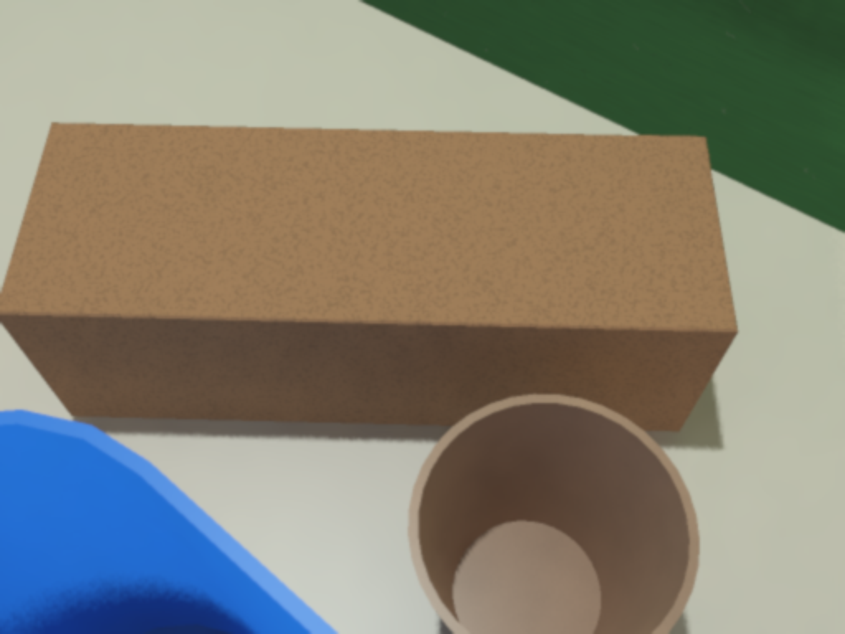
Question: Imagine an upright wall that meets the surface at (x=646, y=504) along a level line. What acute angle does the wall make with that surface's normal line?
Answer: 81 degrees

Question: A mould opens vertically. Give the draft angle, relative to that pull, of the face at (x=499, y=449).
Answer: 9 degrees

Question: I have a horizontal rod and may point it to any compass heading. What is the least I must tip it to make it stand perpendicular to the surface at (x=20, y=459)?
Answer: 0 degrees

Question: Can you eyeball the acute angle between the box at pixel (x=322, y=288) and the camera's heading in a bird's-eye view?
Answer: 89 degrees

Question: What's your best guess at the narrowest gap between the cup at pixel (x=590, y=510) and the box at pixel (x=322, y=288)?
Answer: 0.024 m

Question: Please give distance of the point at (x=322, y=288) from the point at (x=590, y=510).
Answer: 0.124 m

